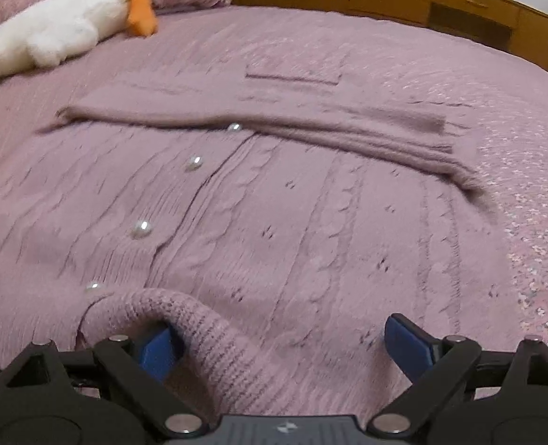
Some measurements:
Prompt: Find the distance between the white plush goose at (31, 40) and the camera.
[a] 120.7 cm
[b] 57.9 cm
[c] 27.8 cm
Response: b

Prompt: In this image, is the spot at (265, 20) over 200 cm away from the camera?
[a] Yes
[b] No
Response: b

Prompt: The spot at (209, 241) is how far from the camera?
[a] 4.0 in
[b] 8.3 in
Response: b

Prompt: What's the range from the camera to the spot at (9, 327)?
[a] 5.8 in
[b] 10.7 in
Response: a

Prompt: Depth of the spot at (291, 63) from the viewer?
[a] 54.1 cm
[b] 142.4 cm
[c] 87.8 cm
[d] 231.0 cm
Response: a

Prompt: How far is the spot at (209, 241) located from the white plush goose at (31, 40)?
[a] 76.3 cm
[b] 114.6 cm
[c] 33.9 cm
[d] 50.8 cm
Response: a

